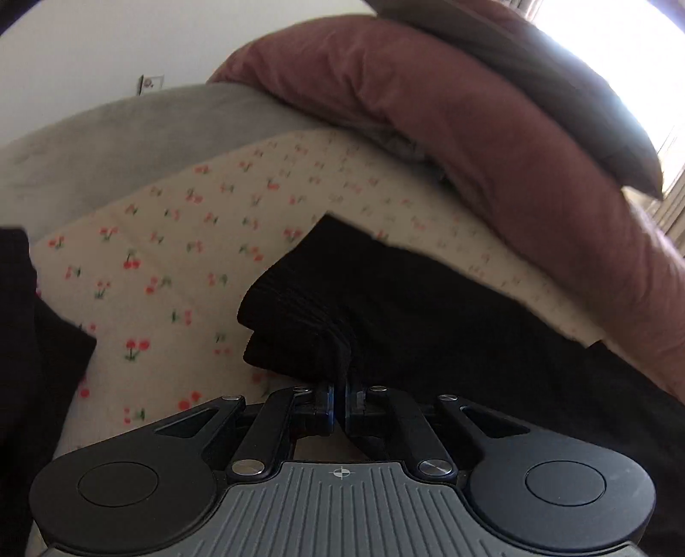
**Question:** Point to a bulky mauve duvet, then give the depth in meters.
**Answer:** [492, 142], 0.337 m

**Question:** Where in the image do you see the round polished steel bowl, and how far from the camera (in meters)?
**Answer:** no round polished steel bowl visible

